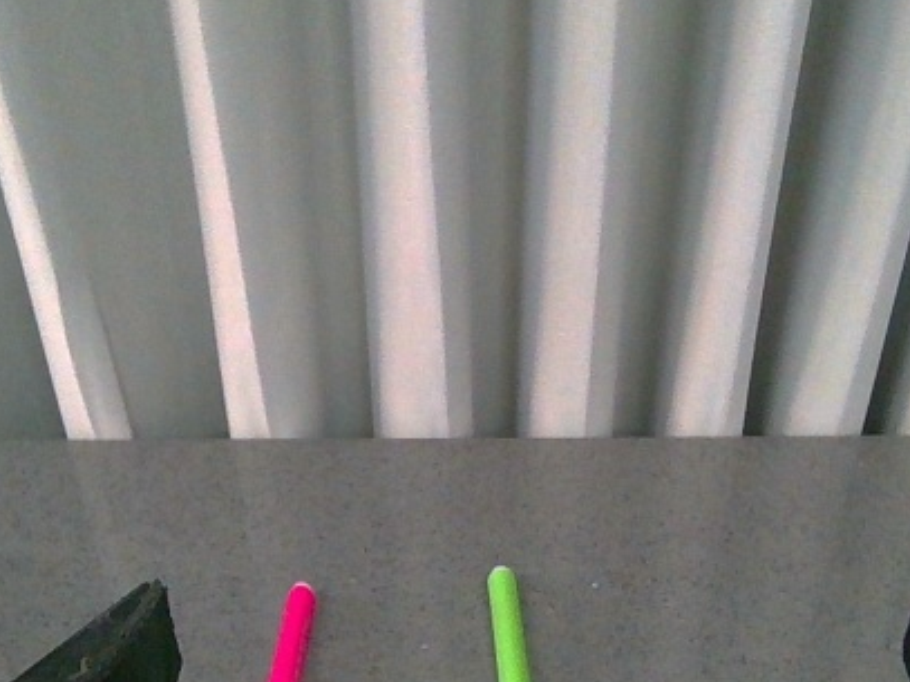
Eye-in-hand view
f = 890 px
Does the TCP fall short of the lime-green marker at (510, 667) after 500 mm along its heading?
No.
